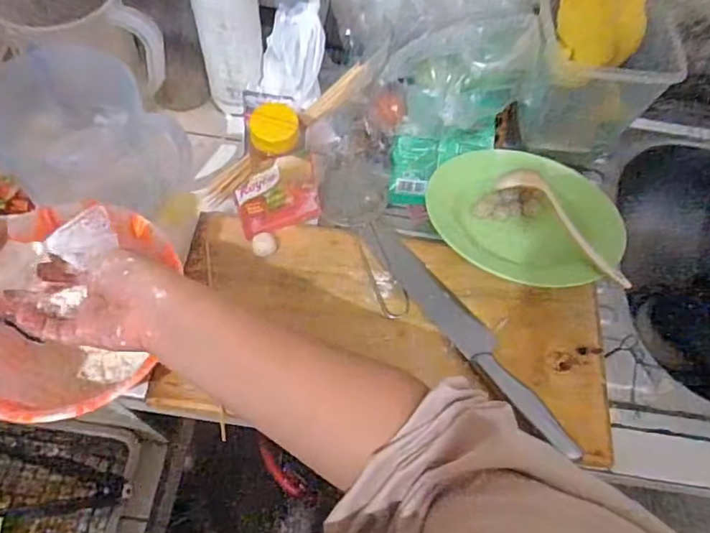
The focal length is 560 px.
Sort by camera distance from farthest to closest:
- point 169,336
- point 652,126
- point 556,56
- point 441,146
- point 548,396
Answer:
1. point 652,126
2. point 441,146
3. point 556,56
4. point 548,396
5. point 169,336

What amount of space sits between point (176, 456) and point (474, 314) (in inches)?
16.74

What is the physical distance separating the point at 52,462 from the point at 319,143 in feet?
1.61

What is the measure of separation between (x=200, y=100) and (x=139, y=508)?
0.48 metres

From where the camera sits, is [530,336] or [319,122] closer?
[530,336]

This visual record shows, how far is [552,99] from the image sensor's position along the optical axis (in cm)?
60.6

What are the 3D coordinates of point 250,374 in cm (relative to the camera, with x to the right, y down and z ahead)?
(-6.9, 7.2, 37.1)

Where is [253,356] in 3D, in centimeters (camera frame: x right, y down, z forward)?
(-6.7, 6.0, 37.2)

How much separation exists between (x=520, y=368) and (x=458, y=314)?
2.87 inches

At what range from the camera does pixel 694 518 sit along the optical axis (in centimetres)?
106.2

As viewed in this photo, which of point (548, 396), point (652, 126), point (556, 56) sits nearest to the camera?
point (548, 396)

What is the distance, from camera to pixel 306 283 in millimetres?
530

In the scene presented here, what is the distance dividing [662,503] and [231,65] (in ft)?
3.59

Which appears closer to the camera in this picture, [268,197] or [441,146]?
[268,197]

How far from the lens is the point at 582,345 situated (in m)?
0.52

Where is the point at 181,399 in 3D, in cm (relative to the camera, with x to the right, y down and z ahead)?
(-14.6, 11.1, 47.1)

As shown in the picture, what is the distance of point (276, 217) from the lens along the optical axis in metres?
0.55

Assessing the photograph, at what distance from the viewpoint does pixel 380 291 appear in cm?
52.7

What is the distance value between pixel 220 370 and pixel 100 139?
0.32 metres

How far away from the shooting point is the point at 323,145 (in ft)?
2.08

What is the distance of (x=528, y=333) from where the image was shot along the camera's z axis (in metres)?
0.52

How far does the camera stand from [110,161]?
1.855 feet

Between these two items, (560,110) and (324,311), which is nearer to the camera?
(324,311)
